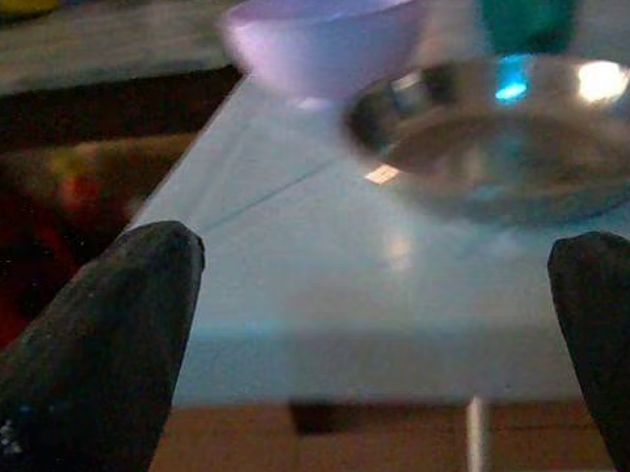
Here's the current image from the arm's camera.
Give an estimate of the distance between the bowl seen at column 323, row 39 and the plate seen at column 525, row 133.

~126 millimeters

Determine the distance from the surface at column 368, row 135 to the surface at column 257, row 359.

~128 millimeters

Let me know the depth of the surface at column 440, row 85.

~296 millimeters

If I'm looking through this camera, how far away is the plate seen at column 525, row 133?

~273 millimeters

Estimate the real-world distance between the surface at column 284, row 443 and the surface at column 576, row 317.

~941 millimeters

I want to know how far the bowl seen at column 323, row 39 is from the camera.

~306 millimeters

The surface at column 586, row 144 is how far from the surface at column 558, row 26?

~109 millimeters

